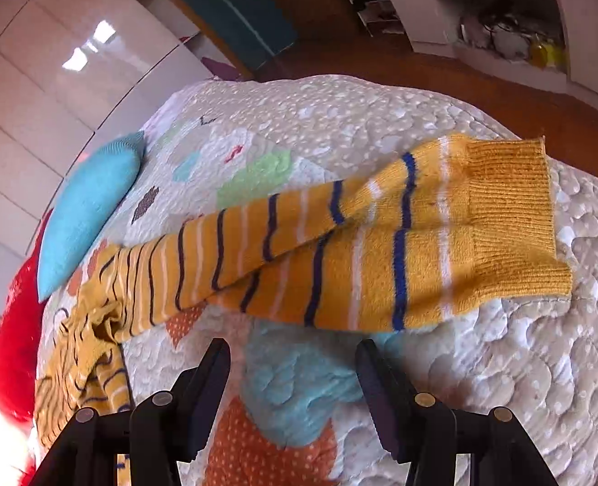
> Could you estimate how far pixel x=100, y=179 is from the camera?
~46.3 cm
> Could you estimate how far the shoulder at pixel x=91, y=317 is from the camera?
~24.8 cm
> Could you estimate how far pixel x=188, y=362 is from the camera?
~18.0 cm
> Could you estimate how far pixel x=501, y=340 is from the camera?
~8.9 cm
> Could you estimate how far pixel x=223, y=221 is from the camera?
~19.5 cm
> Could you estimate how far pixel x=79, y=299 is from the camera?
~38.3 cm
